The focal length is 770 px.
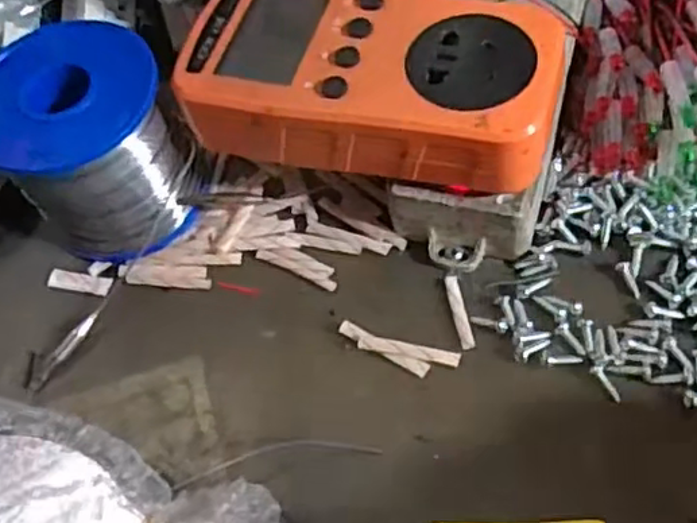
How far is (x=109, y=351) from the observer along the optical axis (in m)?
0.29

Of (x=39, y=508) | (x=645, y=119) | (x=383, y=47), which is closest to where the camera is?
(x=39, y=508)

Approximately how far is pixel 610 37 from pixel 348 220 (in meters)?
0.12

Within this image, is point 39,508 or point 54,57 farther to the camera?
point 54,57

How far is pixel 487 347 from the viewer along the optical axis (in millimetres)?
270

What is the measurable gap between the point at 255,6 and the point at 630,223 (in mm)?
160

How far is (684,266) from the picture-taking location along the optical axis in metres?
0.28

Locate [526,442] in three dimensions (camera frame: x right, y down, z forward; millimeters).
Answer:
(59, 60, 254)

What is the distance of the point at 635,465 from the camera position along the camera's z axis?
0.25 m

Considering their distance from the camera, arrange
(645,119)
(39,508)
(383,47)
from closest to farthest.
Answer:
(39,508) → (383,47) → (645,119)

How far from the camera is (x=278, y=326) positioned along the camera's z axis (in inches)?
11.30

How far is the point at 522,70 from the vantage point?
0.798ft

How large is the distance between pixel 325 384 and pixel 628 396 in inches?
4.08

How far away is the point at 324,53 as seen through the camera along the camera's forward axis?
0.26 metres

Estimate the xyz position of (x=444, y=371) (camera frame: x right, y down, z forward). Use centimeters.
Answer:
(3.3, 3.8, 26.9)

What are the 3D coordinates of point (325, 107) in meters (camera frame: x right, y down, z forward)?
(-0.007, -0.050, 0.250)

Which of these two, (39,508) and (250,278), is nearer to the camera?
(39,508)

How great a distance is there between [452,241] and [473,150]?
0.168 feet

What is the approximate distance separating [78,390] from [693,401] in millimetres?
213

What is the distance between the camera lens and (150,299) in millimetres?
297

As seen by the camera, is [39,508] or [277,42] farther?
[277,42]

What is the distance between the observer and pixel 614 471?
24.6cm

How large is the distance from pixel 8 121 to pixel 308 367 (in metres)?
0.13
